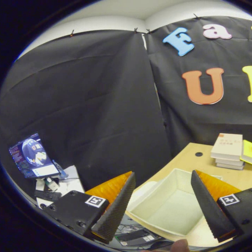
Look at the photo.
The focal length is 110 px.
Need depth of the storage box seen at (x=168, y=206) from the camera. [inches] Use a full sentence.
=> In camera coordinates, the storage box seen at (x=168, y=206) has a depth of 13.1 inches.
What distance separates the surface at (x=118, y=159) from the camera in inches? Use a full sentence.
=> The picture puts the surface at (x=118, y=159) at a depth of 37.8 inches.
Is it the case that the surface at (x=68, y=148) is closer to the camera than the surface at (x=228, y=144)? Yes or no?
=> No
